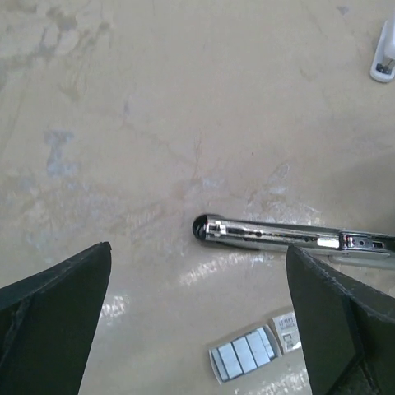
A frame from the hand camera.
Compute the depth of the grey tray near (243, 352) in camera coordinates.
10.7in
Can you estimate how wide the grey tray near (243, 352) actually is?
1.1in
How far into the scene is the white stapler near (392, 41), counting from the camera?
14.3in
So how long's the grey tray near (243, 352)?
2.4in
